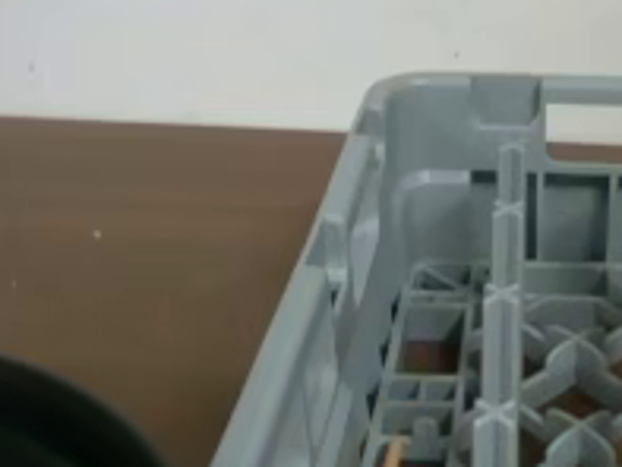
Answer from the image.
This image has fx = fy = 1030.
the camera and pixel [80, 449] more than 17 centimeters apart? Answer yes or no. yes
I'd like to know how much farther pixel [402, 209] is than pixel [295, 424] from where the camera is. 18 centimeters
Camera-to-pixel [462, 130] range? 44 centimeters
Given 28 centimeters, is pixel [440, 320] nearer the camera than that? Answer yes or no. no
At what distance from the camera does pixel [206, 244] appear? 53 centimeters
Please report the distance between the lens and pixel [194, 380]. 43 centimeters
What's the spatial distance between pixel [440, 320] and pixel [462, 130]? 8 centimeters
